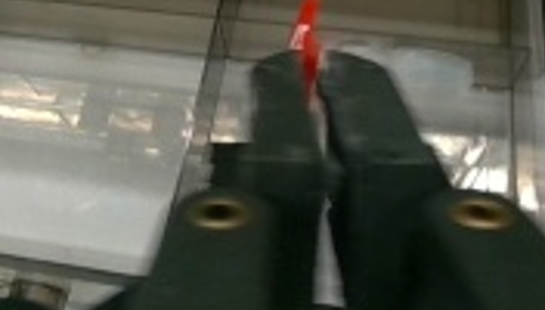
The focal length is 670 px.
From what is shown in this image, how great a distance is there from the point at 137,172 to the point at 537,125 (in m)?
0.095

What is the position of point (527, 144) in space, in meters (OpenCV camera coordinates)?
(0.060, -0.003, 0.159)

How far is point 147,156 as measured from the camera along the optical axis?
165 mm

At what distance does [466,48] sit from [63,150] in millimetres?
107

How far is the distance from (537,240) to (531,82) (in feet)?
0.351

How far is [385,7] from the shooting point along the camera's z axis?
182 mm

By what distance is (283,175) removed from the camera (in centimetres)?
7.8

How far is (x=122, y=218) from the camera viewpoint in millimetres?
158

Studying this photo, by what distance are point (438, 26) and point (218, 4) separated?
0.060m

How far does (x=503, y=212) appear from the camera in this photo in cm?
7.4

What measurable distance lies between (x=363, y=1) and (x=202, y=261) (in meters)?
0.132

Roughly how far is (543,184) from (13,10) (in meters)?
0.146

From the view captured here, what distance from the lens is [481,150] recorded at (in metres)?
0.163

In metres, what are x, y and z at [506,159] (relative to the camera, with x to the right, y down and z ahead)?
(0.055, 0.001, 0.162)

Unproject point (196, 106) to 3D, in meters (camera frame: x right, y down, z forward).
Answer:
(-0.019, -0.013, 0.171)

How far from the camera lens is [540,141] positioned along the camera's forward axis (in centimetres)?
15.7

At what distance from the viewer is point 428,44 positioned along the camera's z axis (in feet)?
0.580

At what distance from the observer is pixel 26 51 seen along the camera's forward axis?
180 millimetres
